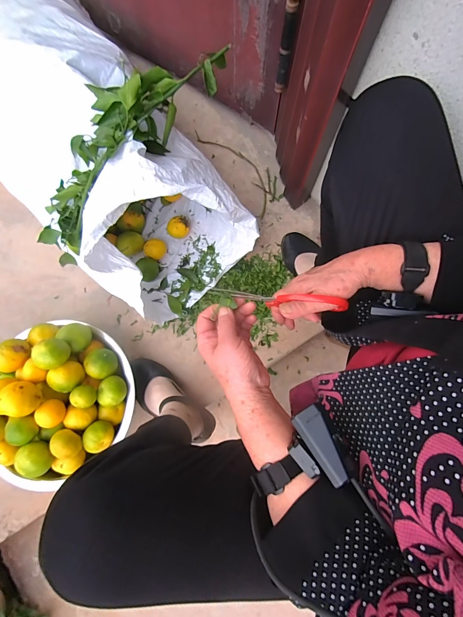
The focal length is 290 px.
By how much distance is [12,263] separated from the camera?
0.775 meters

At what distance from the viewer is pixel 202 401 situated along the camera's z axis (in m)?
0.680

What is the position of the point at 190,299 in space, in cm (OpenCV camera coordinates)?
(-10.3, -2.2, 73.1)

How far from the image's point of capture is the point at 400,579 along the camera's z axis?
0.205 m

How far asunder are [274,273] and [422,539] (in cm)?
60.7

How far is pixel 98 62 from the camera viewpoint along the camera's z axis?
0.546 m

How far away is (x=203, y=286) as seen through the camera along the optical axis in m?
0.734

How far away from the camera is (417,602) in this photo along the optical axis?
0.611ft

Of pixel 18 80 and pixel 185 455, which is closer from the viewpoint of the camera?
pixel 185 455

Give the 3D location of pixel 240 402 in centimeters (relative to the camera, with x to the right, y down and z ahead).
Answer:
(1.0, 10.2, 31.9)

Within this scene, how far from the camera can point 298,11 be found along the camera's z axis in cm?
50.1

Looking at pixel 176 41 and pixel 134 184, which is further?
pixel 176 41

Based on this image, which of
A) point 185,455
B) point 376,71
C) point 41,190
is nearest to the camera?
point 185,455

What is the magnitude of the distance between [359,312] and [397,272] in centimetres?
9.5

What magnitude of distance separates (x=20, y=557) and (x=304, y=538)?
85.6cm

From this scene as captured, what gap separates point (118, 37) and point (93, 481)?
1101mm

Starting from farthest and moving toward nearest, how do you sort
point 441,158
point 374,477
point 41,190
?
point 41,190 > point 441,158 > point 374,477

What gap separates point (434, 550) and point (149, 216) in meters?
0.794

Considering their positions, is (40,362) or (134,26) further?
(134,26)

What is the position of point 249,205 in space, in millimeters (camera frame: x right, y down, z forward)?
(49, -279, 795)

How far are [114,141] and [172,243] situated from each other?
302 mm

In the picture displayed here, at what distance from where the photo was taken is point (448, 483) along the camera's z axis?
179mm

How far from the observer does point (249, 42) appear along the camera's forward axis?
0.615 m
